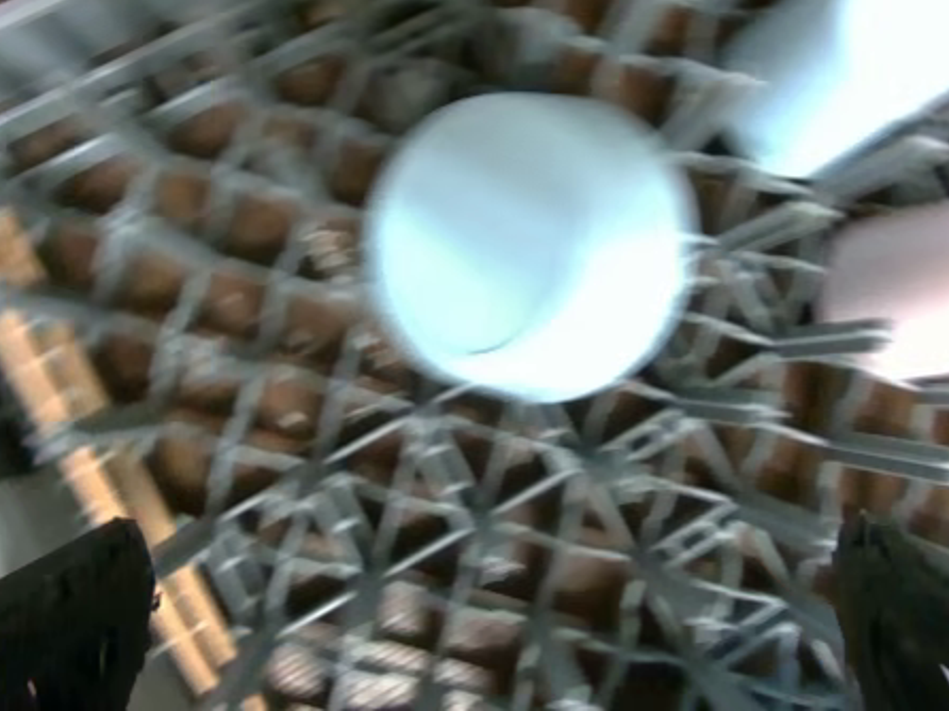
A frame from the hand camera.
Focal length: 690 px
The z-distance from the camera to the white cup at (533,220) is nine inches.
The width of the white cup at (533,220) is five inches.
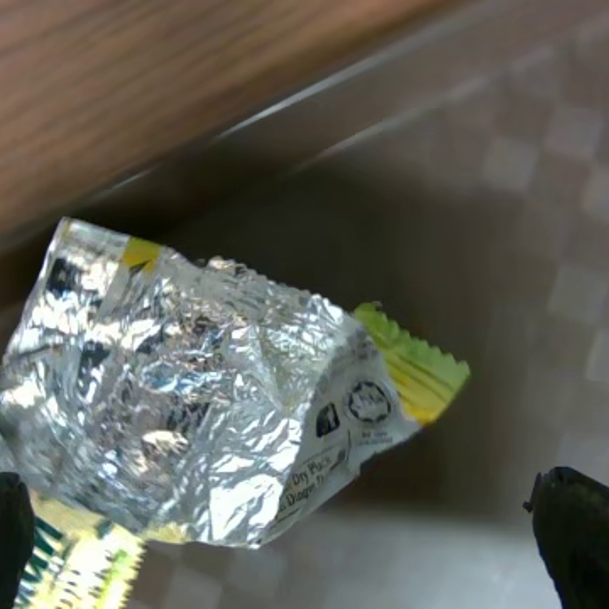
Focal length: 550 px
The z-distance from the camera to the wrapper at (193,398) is four inches.
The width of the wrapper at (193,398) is two inches.
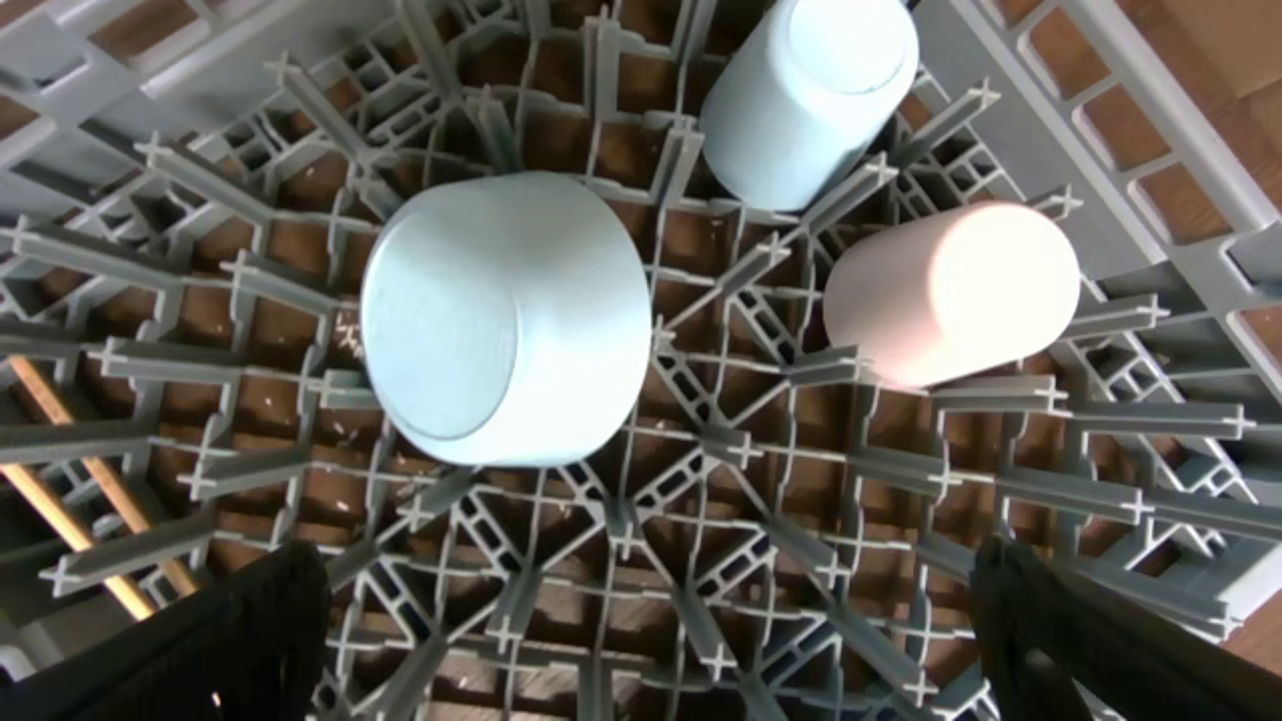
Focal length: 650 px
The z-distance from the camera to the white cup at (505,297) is eight inches.
